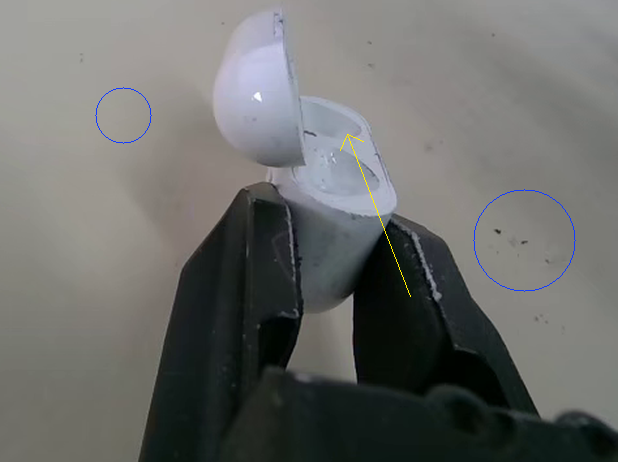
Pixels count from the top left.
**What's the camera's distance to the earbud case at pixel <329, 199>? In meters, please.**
0.079 meters

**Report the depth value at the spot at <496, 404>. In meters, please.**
0.063 meters

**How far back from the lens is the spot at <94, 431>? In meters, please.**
0.086 meters

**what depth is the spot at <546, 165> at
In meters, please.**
0.199 meters

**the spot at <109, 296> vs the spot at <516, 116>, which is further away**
the spot at <516, 116>

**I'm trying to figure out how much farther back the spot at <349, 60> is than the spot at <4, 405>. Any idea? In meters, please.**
0.108 meters

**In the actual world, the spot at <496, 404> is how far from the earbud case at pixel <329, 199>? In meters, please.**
0.036 meters

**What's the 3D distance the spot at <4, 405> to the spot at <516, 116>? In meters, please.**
0.204 meters

